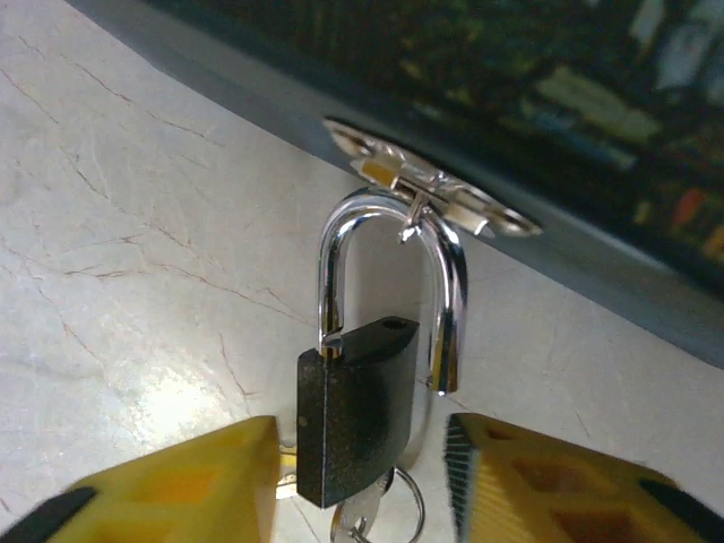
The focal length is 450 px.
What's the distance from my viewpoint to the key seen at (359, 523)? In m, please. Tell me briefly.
The z-distance from the camera to the key seen at (359, 523) is 0.106 m.

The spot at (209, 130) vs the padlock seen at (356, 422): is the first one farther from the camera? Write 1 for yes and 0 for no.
1

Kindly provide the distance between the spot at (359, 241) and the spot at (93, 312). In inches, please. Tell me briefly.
distance from the spot at (359, 241) to the spot at (93, 312) is roughly 2.9 in

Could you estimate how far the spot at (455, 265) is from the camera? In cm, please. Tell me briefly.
The camera sees the spot at (455, 265) at a depth of 7.6 cm.

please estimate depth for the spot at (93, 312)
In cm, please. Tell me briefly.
From the lens, the spot at (93, 312) is about 11.6 cm away.

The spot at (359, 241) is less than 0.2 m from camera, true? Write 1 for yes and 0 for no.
1

